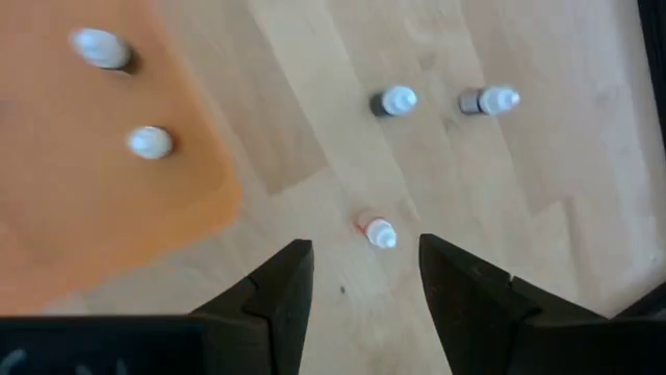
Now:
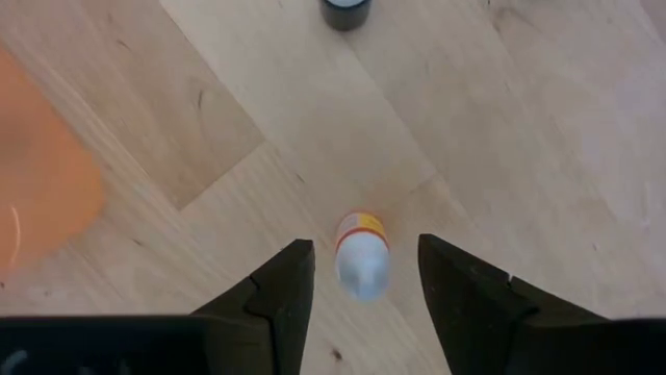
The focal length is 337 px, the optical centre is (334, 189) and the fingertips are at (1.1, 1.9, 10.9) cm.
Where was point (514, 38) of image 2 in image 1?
[452, 134]
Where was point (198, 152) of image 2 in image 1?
[290, 164]
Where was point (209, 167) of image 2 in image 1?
[295, 173]
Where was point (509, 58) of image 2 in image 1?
[448, 143]
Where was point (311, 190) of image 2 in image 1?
[347, 195]
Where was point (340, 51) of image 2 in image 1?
[375, 126]
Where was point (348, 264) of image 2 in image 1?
[366, 234]
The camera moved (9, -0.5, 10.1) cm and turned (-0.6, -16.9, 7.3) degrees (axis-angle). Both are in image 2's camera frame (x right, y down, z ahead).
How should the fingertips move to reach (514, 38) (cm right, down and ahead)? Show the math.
Same point in image 1: (452, 134)
Lens distortion: small
Without the rotation = (452, 134) rotated by (0.6, 16.9, -7.3) degrees = (570, 97)
Disparity in y = 97 − 38 = 59 px
Pixels from centre = 97 − 189 = -92 px
Depth = (focal length × move down − pixels from centre × move ahead) / disparity = (337 × (-0.5) − (-92) × 10.1) / 59 = (-168.5 − (-929.2)) / 59 = 760.7 / 59 = 12.9 cm
Right of the camera ≈ 7.0 cm
Down from the camera ≈ -5.9 cm
From the fingertips = (right, down, depth) − fingertips = (7.0, -5.9, 12.9) − (1.1, 1.9, 10.9) = (5.9, -7.8, 2.0) cm
Between the fingers? no
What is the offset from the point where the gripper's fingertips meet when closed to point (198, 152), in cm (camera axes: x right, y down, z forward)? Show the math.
Same point in image 1: (290, 164)
Lens distortion: small
Without the rotation = (290, 164) rotated by (0.6, 16.9, -7.3) degrees = (387, 160)
Disparity in x = 387 − 198 = 189 px
Pixels from centre = 387 − 334 = 53 px
Depth = (focal length × move right − pixels from centre × move ahead) / disparity = (337 × 9 − 53 × 10.1) / 189 = (3033 − 535.3) / 189 = 2497.7 / 189 = 13.2 cm
Right of the camera = (x − centre x) × depth / focal length = (198 − 334) × 13.2 / 337 = -5.3 cm
Down from the camera = (y − centre y) × depth / focal length = (152 − 189) × 13.2 / 337 = -1.4 cm
From the fingertips = (right, down, depth) − fingertips = (-5.3, -1.4, 13.2) − (1.1, 1.9, 10.9) = (-6.4, -3.3, 2.3) cm
Between the fingers? no
